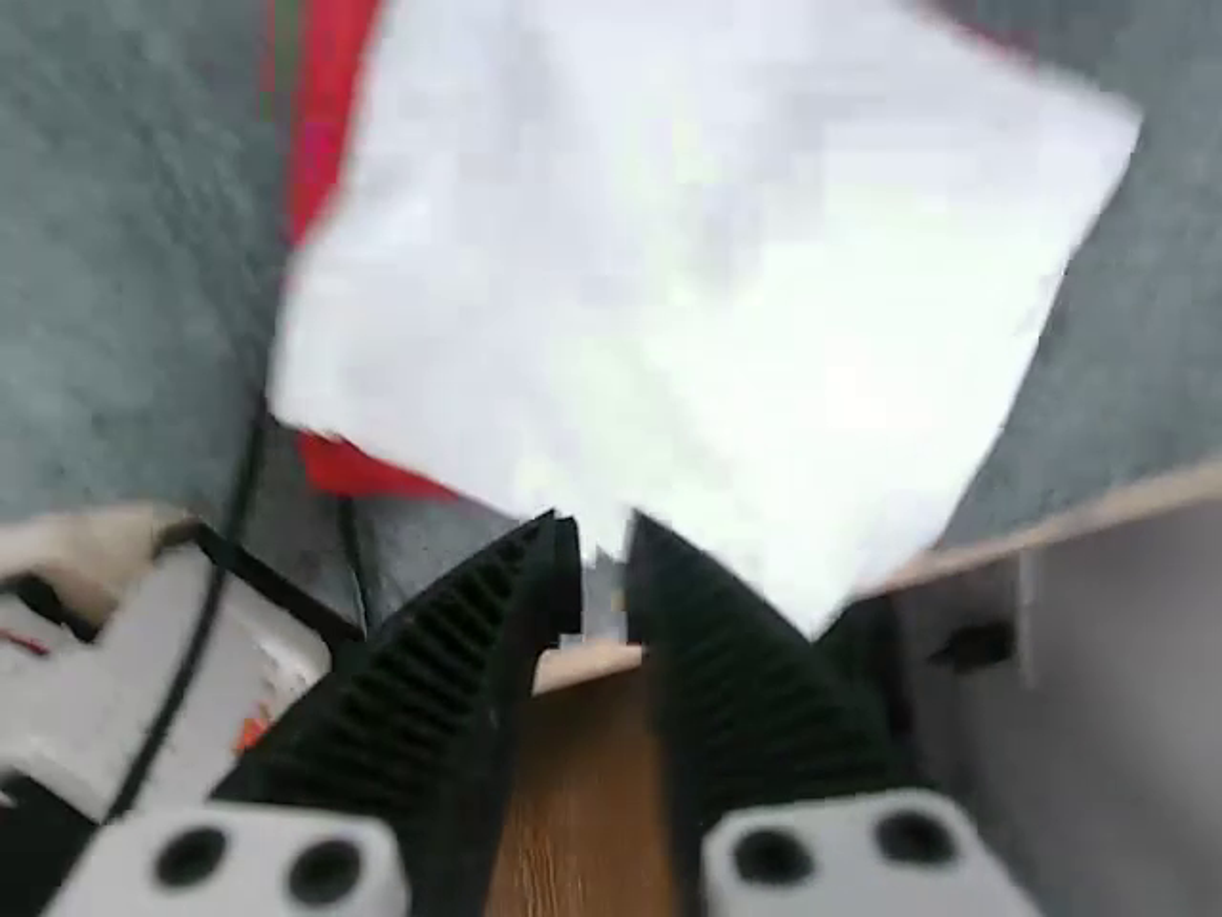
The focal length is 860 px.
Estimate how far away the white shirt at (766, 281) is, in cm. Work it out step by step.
Physical size ≈ 19.6 cm
Edge pixels: (352, 116), (1021, 383)
Size in the image = √((1021 − 352)² + (383 − 116)²) = 720 px
Depth = focal length × physical size ÷ size in the image = 860 × 19.6 ÷ 720 = 23.4 cm
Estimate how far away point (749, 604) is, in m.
0.112
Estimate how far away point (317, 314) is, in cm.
22.5
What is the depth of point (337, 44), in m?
0.203
